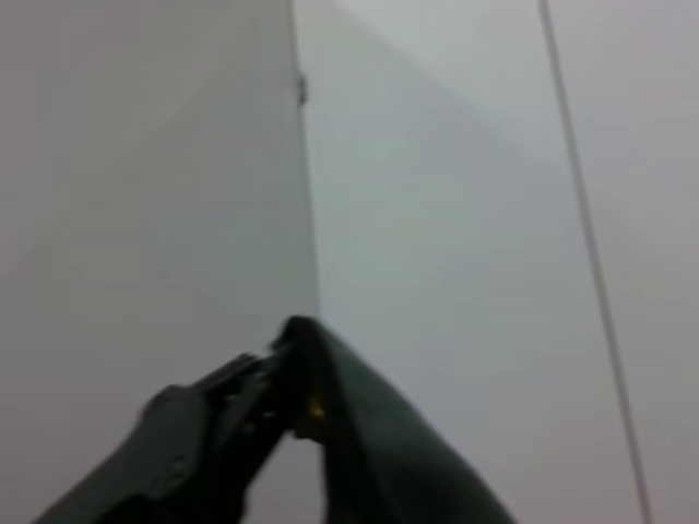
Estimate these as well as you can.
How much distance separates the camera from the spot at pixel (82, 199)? Depth: 74.9 centimetres.
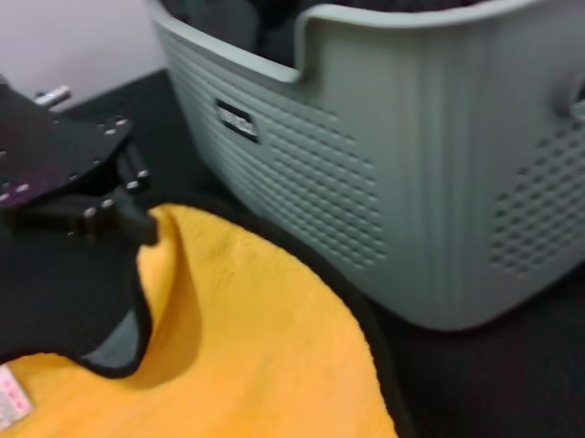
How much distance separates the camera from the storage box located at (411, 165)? Depth: 26.1 centimetres.
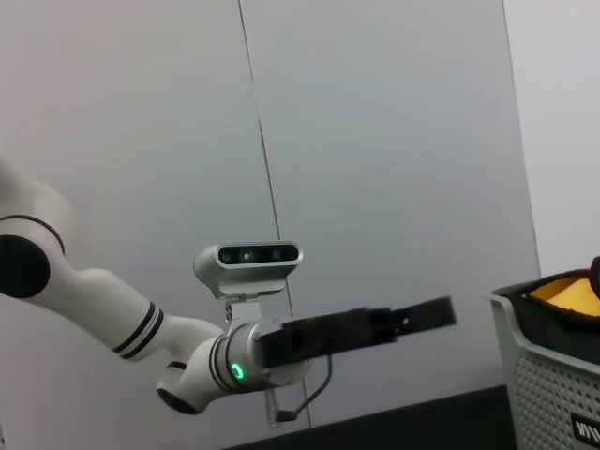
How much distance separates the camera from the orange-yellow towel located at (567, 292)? Depth: 55.5 centimetres.
